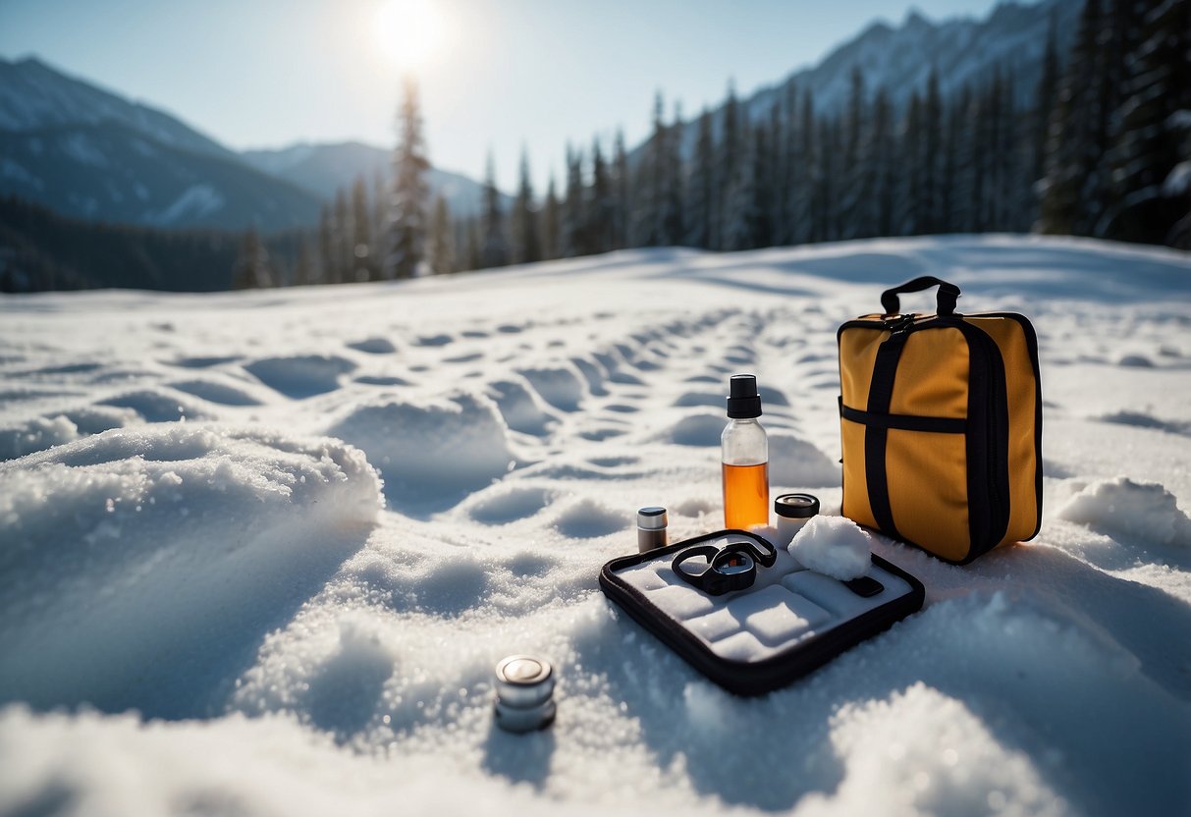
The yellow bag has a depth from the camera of 0.540 meters.
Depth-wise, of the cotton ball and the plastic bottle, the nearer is the cotton ball.
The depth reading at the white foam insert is 0.486 meters.
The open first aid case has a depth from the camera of 0.474 meters.
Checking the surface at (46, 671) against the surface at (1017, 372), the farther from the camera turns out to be the surface at (1017, 372).
